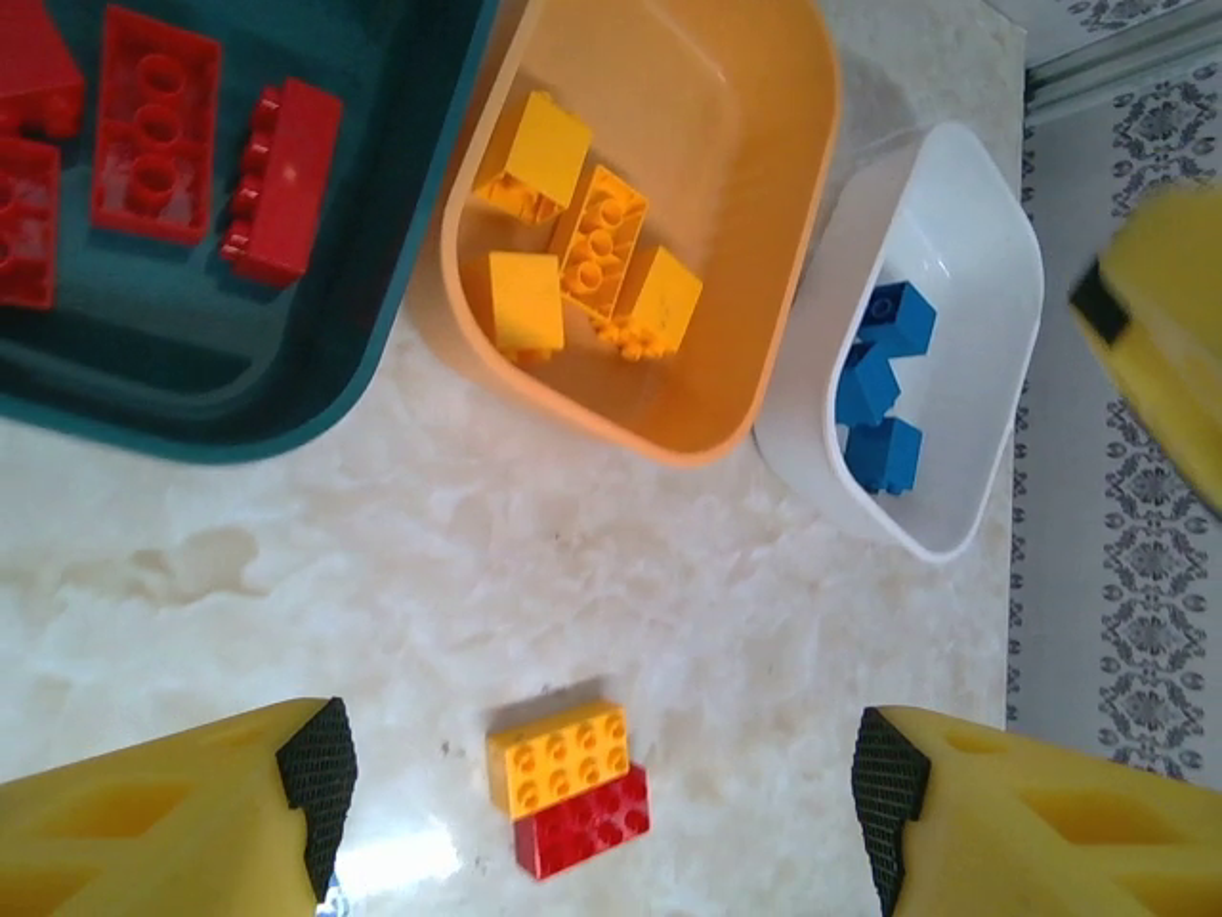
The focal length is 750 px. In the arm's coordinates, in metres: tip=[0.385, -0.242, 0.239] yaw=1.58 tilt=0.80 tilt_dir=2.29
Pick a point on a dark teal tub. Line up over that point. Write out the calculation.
Dark teal tub: at (230, 411)
Where the gripper would land: (223, 572)
Offset right in the picture ≈ 0.000 m
Offset up in the picture ≈ 0.057 m
Picture right, in the arm's axes = (cos(yaw), sin(yaw)) = (cos(1.58), sin(1.58)) = (-0.009, 1.000)
Picture up, in the arm's axes = (-sin(yaw), cos(yaw)) = (-1.000, -0.009)
Move = offset right × picture right + offset up × picture up = 0.000 × (-0.009, 1.000) + 0.057 × (-1.000, -0.009) = (-0.057, -0.001) m
New position = tip + move = (0.385, -0.242) + (-0.057, -0.001) = (0.328, -0.243) m
Distance to move = √((-0.057)² + (-0.001)²) = 0.057 m
Lined up already (within 0.02 m)? 0.057 ≥ 0.02, so no
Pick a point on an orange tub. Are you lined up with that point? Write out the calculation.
Orange tub: at (764, 172)
Where the gripper would land: (223, 572)
Offset right in the picture ≈ 0.244 m
Offset up in the picture ≈ 0.196 m
Picture right, in the arm's axes = (cos(yaw), sin(yaw)) = (cos(1.58), sin(1.58)) = (-0.009, 1.000)
Picture up, in the arm's axes = (-sin(yaw), cos(yaw)) = (-1.000, -0.009)
Move = offset right × picture right + offset up × picture up = 0.244 × (-0.009, 1.000) + 0.196 × (-1.000, -0.009) = (-0.198, 0.242) m
New position = tip + move = (0.385, -0.242) + (-0.198, 0.242) = (0.187, 0.000) m
Distance to move = √((-0.198)² + 0.242²) = 0.313 m
Lined up (within 0.02 m)? 0.313 ≥ 0.02, so no
